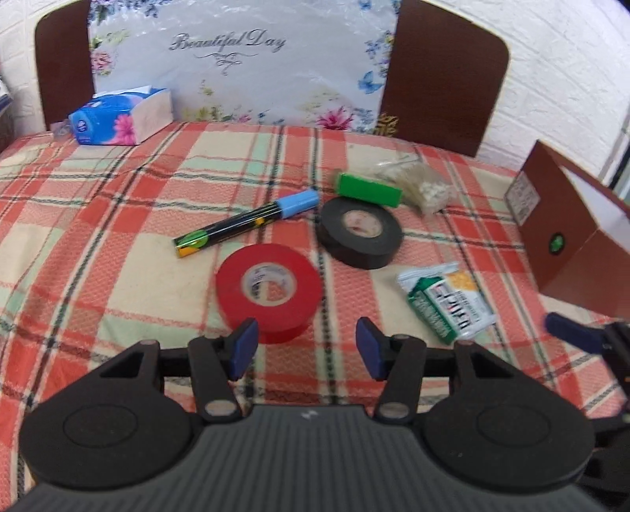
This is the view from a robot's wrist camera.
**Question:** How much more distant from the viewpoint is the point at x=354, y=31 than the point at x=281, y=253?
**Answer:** around 4.3 inches

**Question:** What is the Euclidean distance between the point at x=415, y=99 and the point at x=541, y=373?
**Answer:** around 16.5 inches

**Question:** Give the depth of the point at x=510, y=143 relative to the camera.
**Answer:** around 18.3 inches

